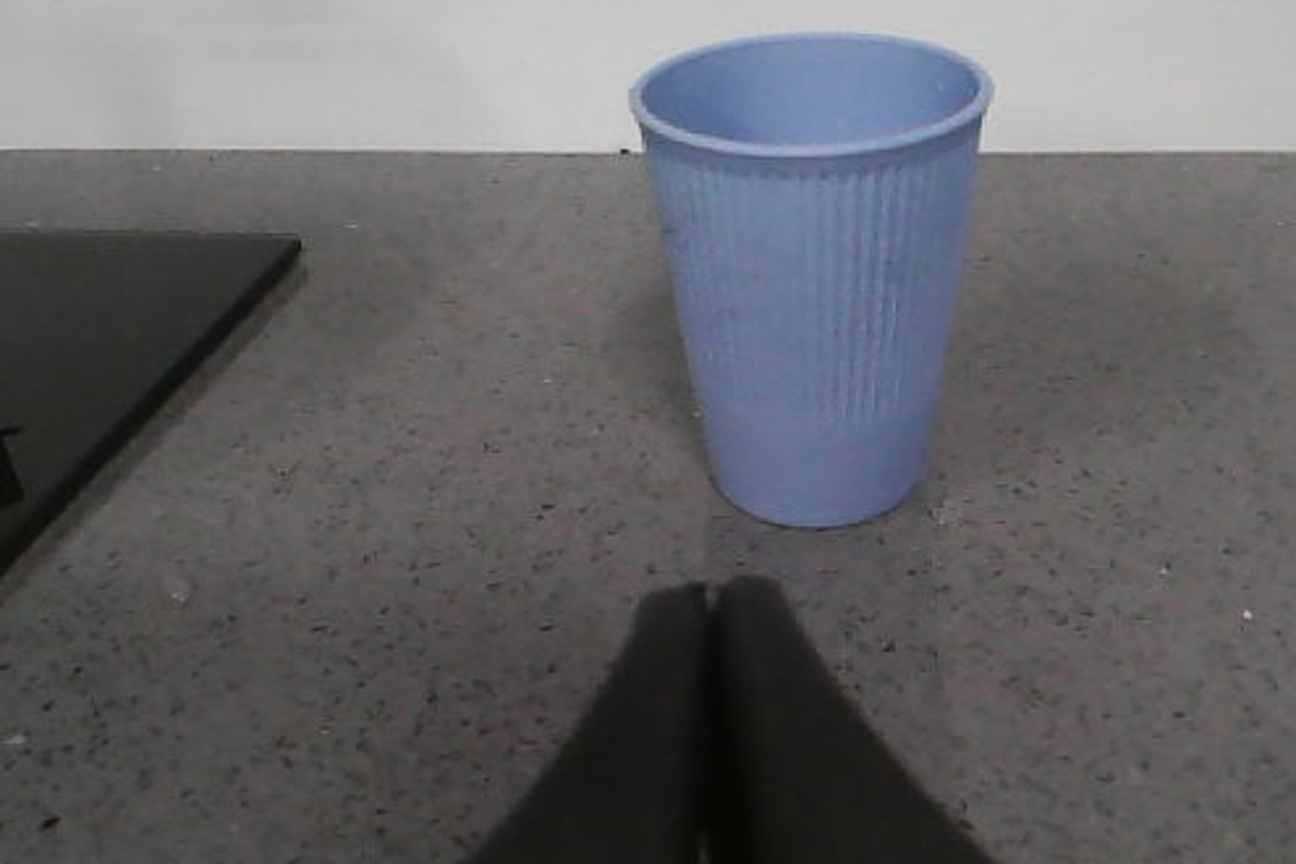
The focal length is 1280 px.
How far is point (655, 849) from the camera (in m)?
0.07
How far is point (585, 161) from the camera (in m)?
0.55
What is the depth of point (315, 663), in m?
0.29
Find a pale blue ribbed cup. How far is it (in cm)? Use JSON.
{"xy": [812, 155], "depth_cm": 25.8}
